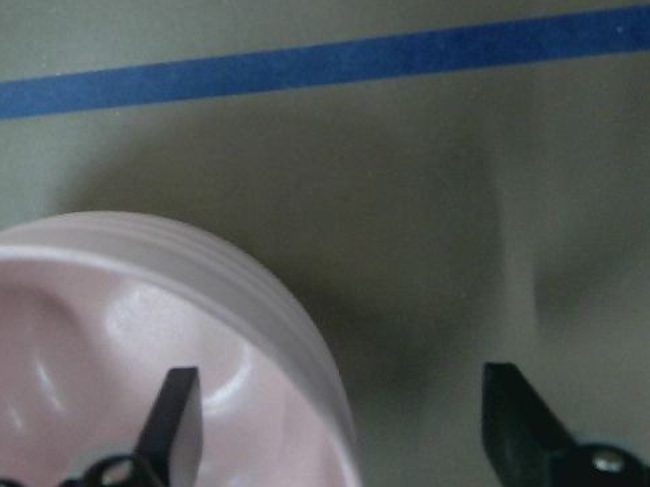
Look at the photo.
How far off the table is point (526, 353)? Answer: ~0.0 centimeters
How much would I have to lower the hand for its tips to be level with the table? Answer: ~1.9 centimeters
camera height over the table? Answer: ~14.7 centimeters
